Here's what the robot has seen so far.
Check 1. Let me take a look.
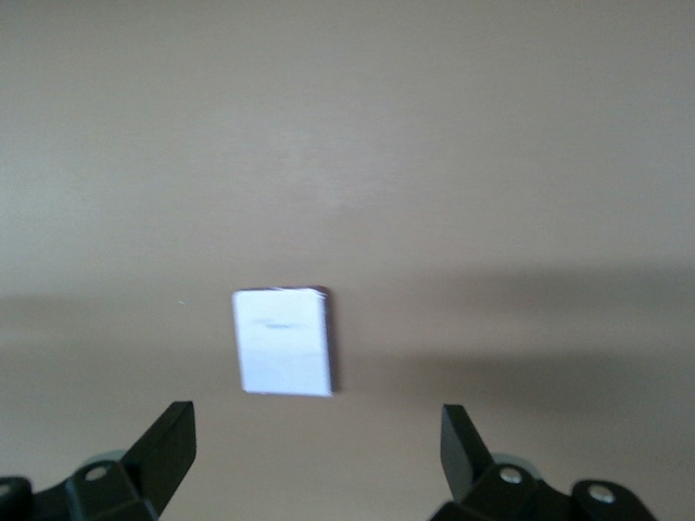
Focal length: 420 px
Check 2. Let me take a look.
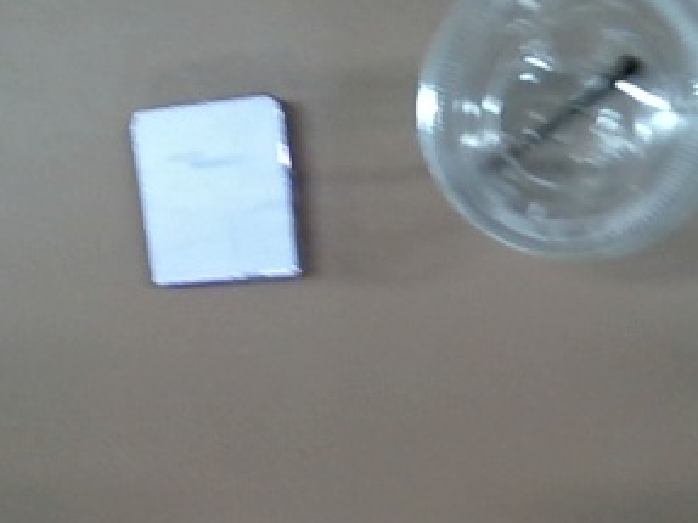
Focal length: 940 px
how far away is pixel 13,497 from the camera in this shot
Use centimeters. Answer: 50.6
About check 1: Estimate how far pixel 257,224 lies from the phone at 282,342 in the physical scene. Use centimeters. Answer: 9.6
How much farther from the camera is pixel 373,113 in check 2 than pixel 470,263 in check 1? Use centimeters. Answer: 15.9
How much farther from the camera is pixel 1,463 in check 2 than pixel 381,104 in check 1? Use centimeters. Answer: 19.8
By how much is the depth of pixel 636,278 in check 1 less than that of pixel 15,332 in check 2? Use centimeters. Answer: 21.5
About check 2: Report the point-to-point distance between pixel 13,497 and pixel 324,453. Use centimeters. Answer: 17.9
